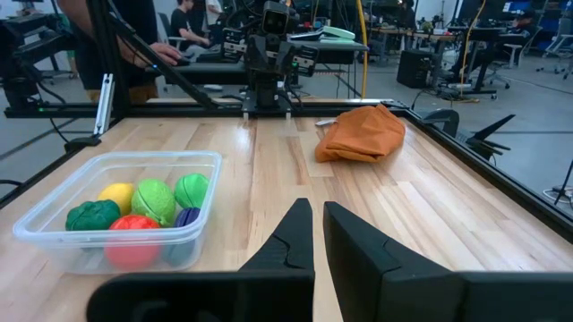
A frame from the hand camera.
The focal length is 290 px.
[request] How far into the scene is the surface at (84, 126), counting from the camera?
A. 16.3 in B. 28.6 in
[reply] B.
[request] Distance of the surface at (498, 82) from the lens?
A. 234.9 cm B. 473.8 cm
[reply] B.
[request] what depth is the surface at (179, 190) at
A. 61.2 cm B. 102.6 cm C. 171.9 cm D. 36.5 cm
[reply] D.
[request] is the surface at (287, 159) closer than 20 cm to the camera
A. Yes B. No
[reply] B.
